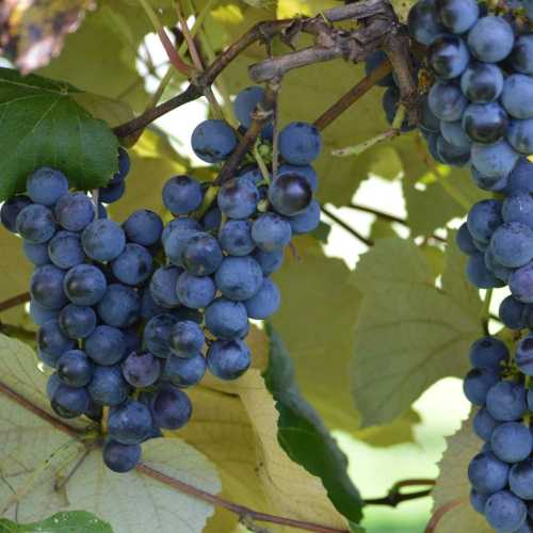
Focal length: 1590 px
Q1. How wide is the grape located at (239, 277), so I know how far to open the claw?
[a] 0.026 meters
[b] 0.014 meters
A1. [b]

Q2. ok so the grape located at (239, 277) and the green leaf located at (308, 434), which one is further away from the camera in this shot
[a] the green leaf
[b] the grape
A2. [a]

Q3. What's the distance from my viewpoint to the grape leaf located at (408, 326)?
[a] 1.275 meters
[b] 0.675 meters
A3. [b]

